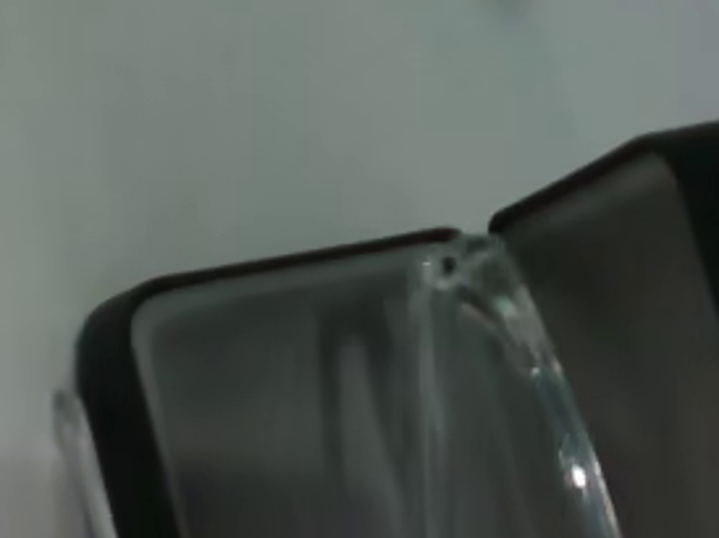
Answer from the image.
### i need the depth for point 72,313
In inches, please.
8.8 inches

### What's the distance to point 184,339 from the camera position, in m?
0.209 metres

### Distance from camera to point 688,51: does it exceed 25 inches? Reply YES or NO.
NO

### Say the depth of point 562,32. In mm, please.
305 millimetres

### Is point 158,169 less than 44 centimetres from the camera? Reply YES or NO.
YES

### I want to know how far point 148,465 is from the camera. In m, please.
0.204 metres

